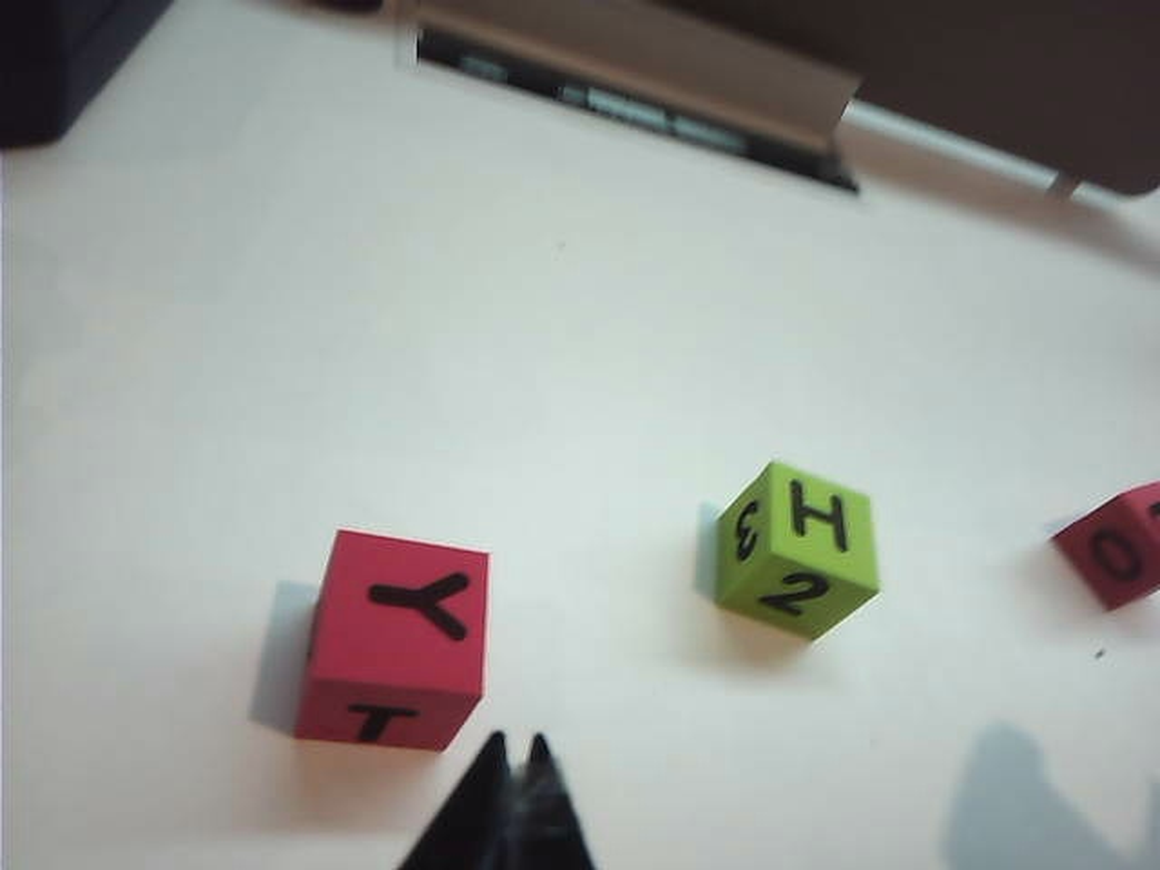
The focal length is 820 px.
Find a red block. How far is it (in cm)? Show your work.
Pixel: (401, 615)
Edges: (384, 743), (417, 542)
Apparent size = √((417 - 384)² + (743 - 542)²) = 204 px
Physical size ≈ 6.6 cm
Depth = focal length · physical size / apparent size = 820 · 6.6 / 204 = 26.5 cm
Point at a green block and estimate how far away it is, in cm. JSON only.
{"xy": [794, 539], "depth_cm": 33.8}
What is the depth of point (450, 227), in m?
0.462
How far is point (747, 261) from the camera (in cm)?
55.8
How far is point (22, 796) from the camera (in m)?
0.231
